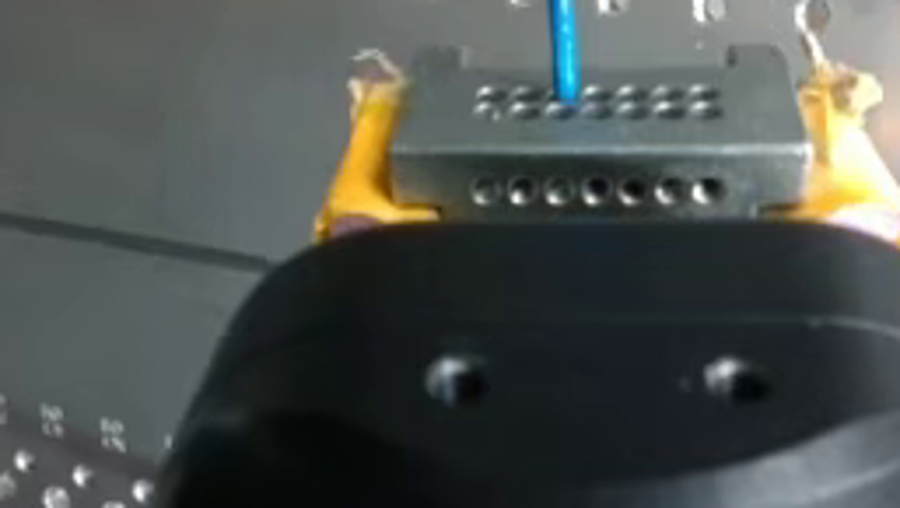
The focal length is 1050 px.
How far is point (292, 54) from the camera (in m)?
0.24
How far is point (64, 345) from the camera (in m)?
0.28
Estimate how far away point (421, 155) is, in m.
0.12
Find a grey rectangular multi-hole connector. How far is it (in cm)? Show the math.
Location: (677, 141)
Edge pixels: (396, 135), (803, 131)
Apparent size = √((803 - 396)² + (135 - 131)²) = 407 px
Actual size ≈ 4.6 cm
Distance from the camera = focal length · actual size / apparent size = 1050 · 4.6 / 407 = 11.9 cm
